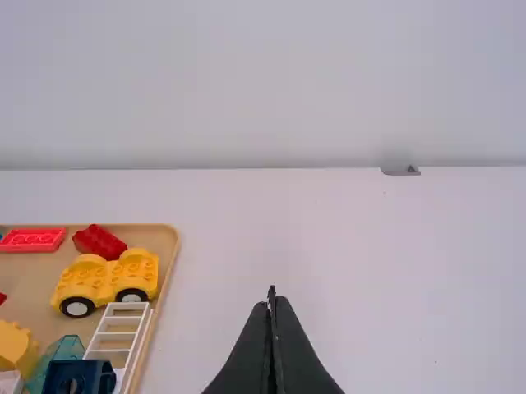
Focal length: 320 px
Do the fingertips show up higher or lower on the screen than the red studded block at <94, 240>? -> lower
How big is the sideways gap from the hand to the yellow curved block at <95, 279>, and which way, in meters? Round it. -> left by 0.17 meters
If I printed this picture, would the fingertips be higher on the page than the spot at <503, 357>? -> yes
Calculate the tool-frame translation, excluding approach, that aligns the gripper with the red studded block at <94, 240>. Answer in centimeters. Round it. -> left by 20 centimeters and down by 13 centimeters
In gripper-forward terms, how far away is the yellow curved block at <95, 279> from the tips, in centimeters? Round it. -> approximately 18 centimeters
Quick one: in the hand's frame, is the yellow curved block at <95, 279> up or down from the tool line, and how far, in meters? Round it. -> down by 0.14 meters
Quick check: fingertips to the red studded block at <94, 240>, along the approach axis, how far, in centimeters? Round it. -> approximately 24 centimeters
